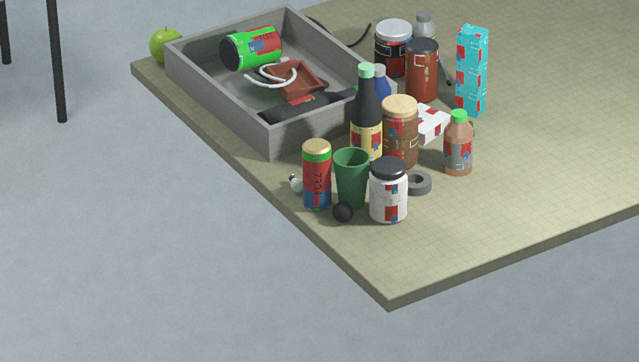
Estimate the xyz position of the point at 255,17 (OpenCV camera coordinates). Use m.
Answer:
(-0.132, -0.339, 4.430)

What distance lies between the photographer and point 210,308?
5.24 meters

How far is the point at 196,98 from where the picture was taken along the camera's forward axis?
4.29 m

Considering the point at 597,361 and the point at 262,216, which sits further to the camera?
the point at 262,216

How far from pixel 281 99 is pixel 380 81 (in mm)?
288

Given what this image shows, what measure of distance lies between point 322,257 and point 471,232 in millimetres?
1539

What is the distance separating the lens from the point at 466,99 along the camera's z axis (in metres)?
4.21

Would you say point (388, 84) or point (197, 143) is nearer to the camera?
point (388, 84)

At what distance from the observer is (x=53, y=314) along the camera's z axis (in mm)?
5225

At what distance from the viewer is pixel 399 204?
3.90m

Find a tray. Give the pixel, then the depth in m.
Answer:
(300, 83), 4.255 m

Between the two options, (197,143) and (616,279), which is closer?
(616,279)

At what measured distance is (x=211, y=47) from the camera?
14.438 feet

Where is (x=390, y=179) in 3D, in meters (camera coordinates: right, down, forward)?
(0.129, -0.002, 3.868)

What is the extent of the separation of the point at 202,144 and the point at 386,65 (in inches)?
62.78

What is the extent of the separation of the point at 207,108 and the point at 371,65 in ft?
1.47

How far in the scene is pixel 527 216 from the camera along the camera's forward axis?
3.94 meters

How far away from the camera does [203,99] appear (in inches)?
167.72
